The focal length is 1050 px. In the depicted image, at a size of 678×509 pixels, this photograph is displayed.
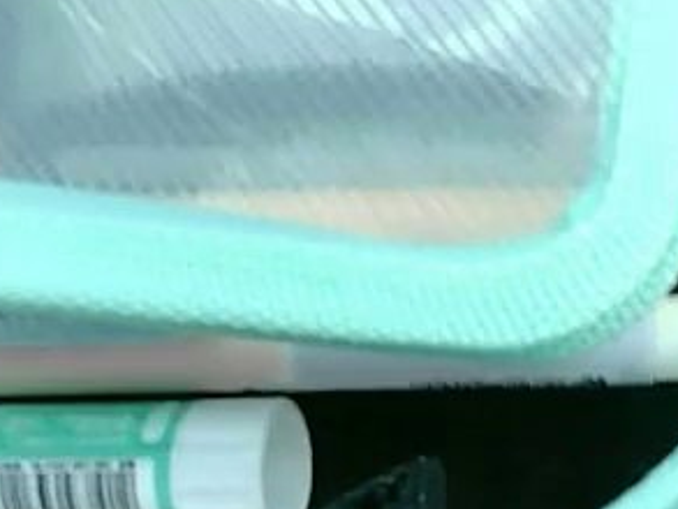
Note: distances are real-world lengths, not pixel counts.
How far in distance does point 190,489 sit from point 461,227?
54 millimetres

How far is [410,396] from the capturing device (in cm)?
15.7

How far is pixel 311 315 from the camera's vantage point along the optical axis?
0.111 m

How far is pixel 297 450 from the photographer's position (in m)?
0.148

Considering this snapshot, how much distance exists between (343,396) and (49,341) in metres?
0.043

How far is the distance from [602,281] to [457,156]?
2.2 centimetres

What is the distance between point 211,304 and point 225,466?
0.110 feet

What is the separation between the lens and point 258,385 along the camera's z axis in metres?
0.147

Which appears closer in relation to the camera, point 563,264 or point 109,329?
point 563,264

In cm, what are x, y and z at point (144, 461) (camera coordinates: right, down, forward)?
(-2.6, 2.7, 14.2)

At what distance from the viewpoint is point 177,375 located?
148 millimetres

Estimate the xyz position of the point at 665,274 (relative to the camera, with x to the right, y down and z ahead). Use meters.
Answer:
(0.034, 0.002, 0.108)

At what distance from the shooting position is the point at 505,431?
0.502 feet

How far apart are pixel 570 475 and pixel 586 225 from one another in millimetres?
57

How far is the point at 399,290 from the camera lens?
0.358ft

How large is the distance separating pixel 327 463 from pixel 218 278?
5.8 cm

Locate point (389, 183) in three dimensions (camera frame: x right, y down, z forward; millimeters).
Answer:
(6, -8, 118)

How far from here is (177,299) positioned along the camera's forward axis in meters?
0.116

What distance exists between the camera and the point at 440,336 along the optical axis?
10.8 centimetres
